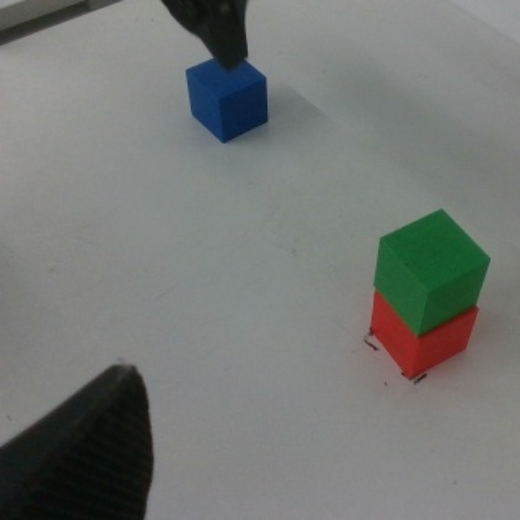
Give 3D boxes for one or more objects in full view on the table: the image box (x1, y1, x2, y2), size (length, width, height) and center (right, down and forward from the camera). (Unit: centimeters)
- red cube: [372, 290, 479, 378]; [6.8, 3.3, 5.3]; [10.6, 5.5, 49.3] cm

